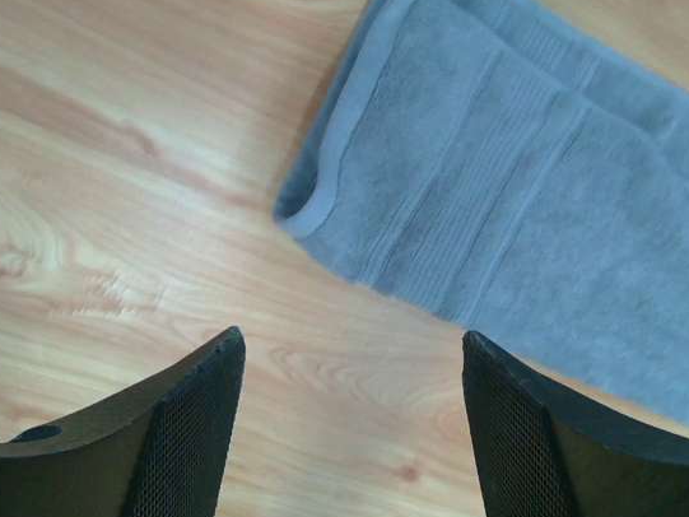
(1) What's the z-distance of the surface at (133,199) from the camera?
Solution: It's 278 millimetres away.
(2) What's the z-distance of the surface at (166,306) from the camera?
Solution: It's 295 millimetres away.
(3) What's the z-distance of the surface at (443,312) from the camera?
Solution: It's 314 millimetres away.
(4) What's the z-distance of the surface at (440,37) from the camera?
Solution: It's 271 millimetres away.
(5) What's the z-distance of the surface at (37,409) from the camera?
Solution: It's 300 millimetres away.
